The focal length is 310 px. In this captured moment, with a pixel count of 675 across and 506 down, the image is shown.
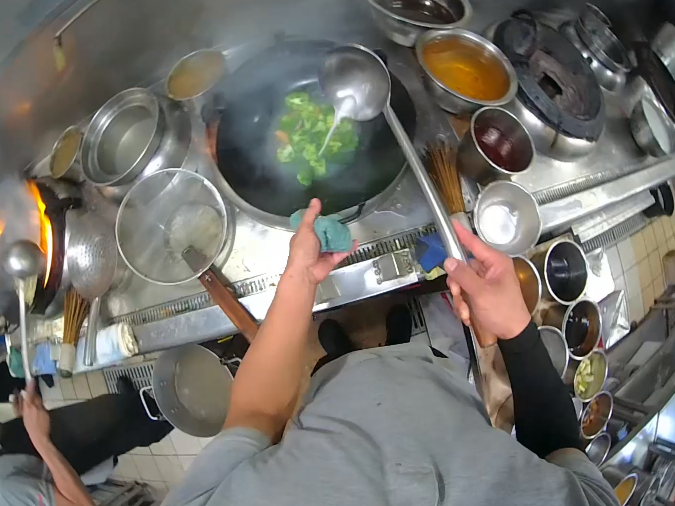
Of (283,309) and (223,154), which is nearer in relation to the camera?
(283,309)

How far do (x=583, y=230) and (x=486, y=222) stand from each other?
0.549 m

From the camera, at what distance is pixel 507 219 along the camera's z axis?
2.294 feet

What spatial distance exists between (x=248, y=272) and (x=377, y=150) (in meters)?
0.434

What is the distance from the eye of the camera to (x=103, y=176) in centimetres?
74.7

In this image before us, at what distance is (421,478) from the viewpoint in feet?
0.645

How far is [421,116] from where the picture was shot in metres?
0.802

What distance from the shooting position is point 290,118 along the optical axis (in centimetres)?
70.3

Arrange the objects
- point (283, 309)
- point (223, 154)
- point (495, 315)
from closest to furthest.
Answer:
1. point (495, 315)
2. point (283, 309)
3. point (223, 154)

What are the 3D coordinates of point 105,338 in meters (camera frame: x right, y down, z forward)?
(-0.619, 0.233, 0.633)

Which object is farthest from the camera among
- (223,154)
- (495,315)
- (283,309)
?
(223,154)

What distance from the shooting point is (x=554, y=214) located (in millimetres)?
704

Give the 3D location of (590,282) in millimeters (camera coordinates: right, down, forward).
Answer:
(1243, 143, 1127)

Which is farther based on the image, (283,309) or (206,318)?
(206,318)

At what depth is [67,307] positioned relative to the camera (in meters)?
0.683

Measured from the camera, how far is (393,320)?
1.458 metres

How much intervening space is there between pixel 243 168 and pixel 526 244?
676 millimetres

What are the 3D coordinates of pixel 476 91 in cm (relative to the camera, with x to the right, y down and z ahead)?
(38.8, -44.0, 70.1)

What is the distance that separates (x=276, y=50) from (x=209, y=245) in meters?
0.541

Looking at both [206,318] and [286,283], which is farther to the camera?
[206,318]

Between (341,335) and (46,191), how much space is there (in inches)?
56.46

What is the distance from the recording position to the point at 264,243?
0.778m

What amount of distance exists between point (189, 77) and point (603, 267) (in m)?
2.013
